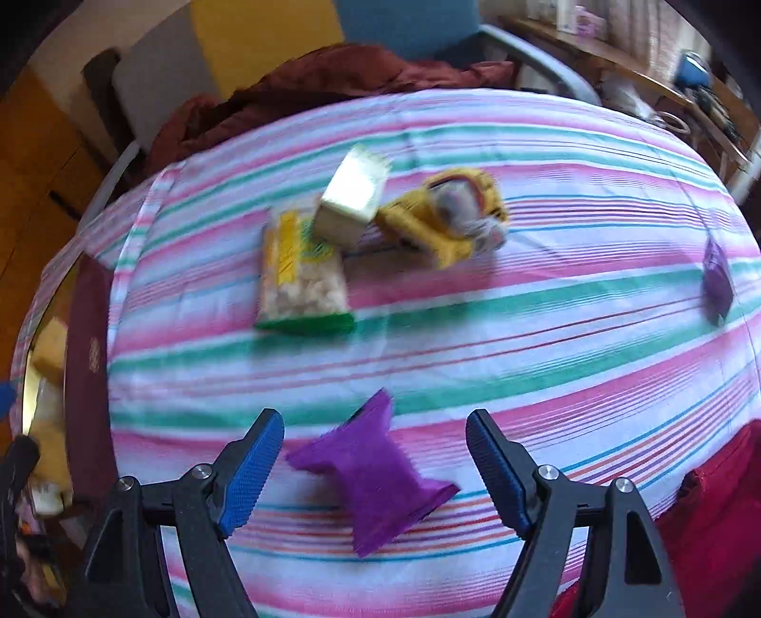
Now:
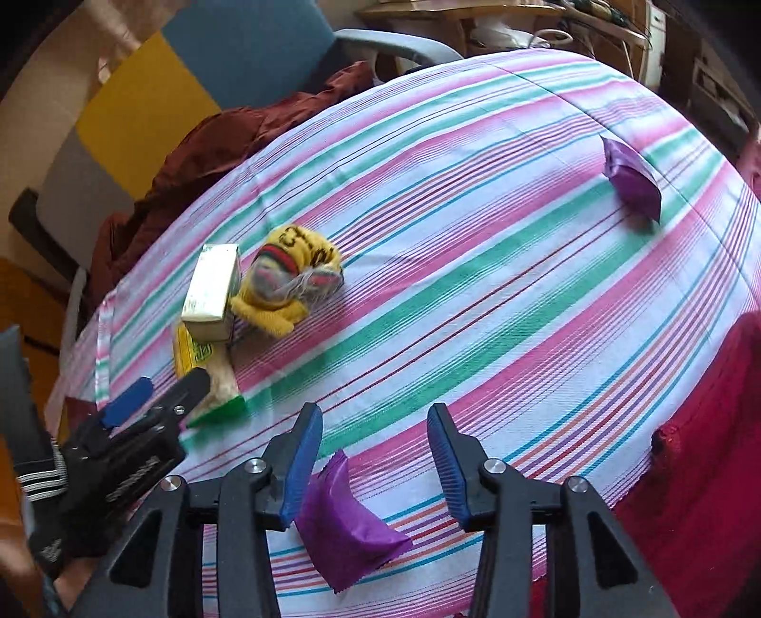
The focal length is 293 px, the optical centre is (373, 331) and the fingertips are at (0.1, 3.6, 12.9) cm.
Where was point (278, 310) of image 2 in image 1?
[451, 241]
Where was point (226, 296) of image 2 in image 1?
[372, 203]
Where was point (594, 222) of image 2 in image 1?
[686, 296]
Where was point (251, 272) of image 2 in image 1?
[435, 192]
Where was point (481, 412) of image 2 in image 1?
[589, 409]
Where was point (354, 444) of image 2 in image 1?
[475, 405]
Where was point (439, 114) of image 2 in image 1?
[588, 147]
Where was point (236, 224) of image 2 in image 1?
[369, 146]
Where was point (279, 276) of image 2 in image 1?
[471, 209]
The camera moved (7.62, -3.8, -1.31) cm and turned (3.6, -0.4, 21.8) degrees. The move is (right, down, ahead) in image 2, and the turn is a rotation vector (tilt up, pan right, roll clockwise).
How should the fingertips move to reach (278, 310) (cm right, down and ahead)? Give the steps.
Match in image 1: (451, 241)
Lens distortion: small
Corrected for the turn = (451, 241) rotated by (-3.6, 0.4, -21.8) degrees = (417, 238)
Disparity in x = 417 − 278 = 139 px
Pixels from centre = 417 − 373 = 44 px
Depth = (focal length × move right − pixels from centre × move ahead) ÷ disparity = (293 × 7.62 − 44 × (-1.31)) ÷ 139 = (2232.66 − (-57.64)) ÷ 139 = 2290.3 ÷ 139 = 16.5 cm
Right of the camera ≈ -5.5 cm
Down from the camera ≈ -1.3 cm
From the fingertips = (right, down, depth) − fingertips = (-5.5, -1.3, 16.5) − (0.1, 3.6, 12.9) = (-5.6, -4.9, 3.6) cm
Between the fingers? no
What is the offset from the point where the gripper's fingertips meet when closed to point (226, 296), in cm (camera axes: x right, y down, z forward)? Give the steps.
Match in image 1: (372, 203)
Lens distortion: too large to triangulate
Depth ≈ 17.8 cm
Right of the camera ≈ -9.9 cm
Down from the camera ≈ -2.4 cm
From the fingertips = (right, down, depth) − fingertips = (-9.9, -2.4, 17.8) − (0.1, 3.6, 12.9) = (-10.0, -6.0, 4.9) cm
Between the fingers? no
